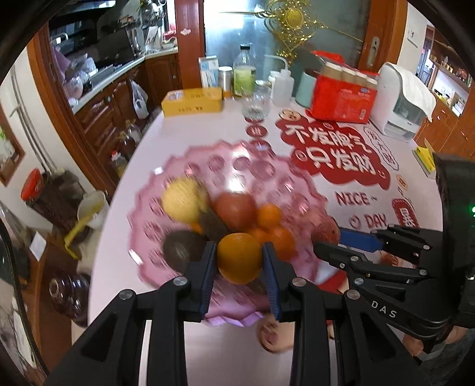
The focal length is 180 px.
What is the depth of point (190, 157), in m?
0.301
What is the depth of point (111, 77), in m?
0.936
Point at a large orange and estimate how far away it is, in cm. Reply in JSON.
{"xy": [239, 261], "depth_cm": 10.5}
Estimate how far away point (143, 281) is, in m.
0.174
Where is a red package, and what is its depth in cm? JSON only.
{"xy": [341, 92], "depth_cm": 41.5}
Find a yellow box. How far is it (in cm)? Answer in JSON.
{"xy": [193, 102], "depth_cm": 46.8}
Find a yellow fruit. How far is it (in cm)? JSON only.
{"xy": [184, 200], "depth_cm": 22.2}
